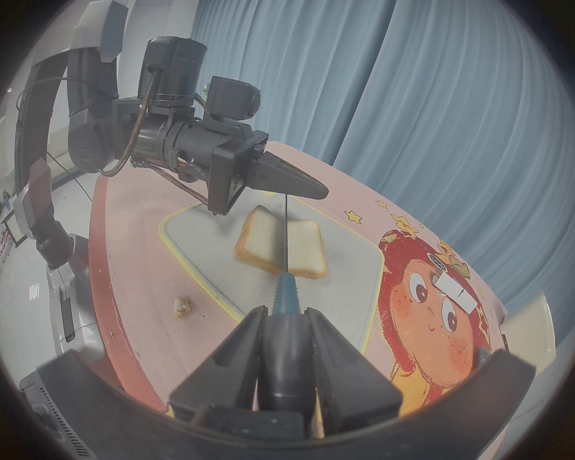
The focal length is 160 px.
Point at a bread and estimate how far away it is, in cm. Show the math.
Location: (304, 248)
Edge pixels: (288, 249), (323, 249)
Span in pixels = 323 - 288 = 35 px
True span ~ 3.8 cm
Depth = focal length * true span / span in pixels = 160 * 3.8 / 35 = 17.4 cm
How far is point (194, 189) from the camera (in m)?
0.224
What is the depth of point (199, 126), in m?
0.104
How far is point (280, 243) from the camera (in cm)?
16.7
